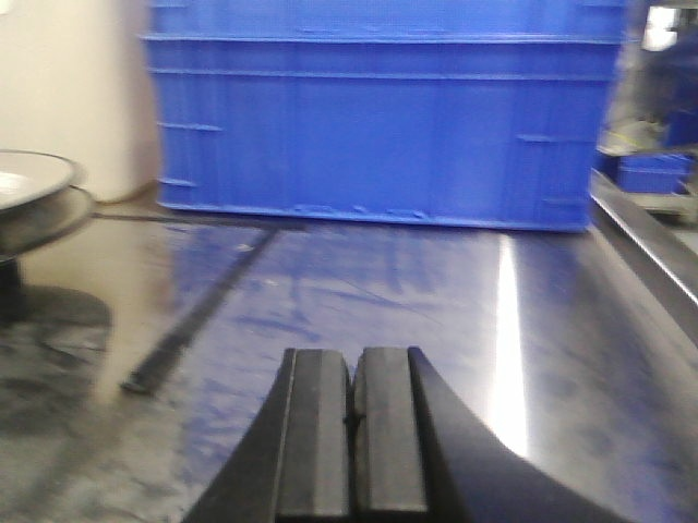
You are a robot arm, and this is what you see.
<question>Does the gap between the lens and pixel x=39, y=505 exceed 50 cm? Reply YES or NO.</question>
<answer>NO</answer>
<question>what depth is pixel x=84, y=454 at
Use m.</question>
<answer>0.227</answer>
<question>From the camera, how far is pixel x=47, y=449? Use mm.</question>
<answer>230</answer>
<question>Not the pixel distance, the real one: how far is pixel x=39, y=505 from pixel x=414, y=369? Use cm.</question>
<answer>17.7</answer>
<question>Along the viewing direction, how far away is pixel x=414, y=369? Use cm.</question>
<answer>10.3</answer>
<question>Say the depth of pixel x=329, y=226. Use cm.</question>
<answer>50.4</answer>
